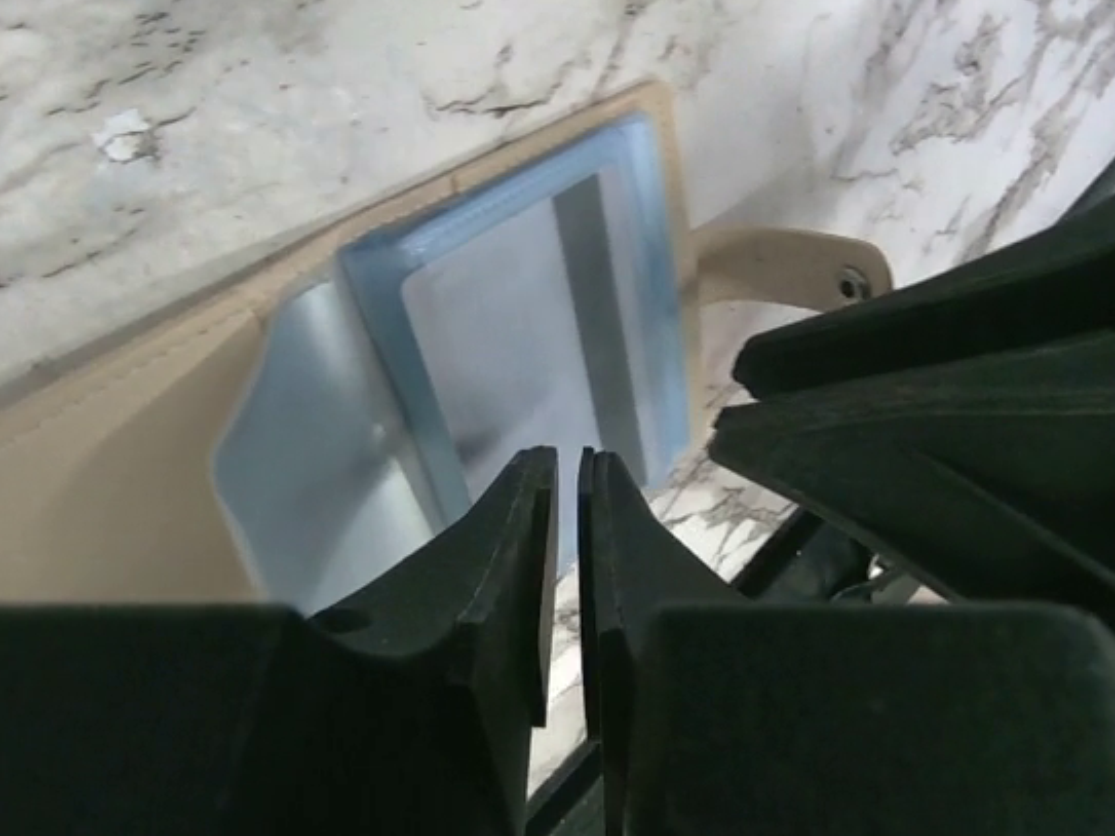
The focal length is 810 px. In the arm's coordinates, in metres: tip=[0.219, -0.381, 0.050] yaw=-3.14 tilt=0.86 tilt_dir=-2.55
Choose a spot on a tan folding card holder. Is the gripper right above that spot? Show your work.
Tan folding card holder: at (77, 491)
Spot straight below the gripper: (497, 427)
Offset right in the picture ~ -0.071 m
Offset up in the picture ~ 0.014 m (as if seen from straight overhead; perspective puts the point's pixel below the landing spot)
Picture right, in the arm's axes = (cos(yaw), sin(yaw)) = (cos(-3.14), sin(-3.14)) = (-1.000, -0.002)
Picture up, in the arm's axes = (-sin(yaw), cos(yaw)) = (0.002, -1.000)
Move = offset right * picture right + offset up * picture up = -0.071 * (-1.000, -0.002) + 0.014 * (0.002, -1.000) = (0.071, -0.014) m
New position = tip + move = (0.219, -0.381) + (0.071, -0.014) = (0.290, -0.395) m
Distance to move = sqrt(0.071**2 + (-0.014)**2) = 0.072 m
Lined up (within 0.02 m)? 0.072 >= 0.02, so no
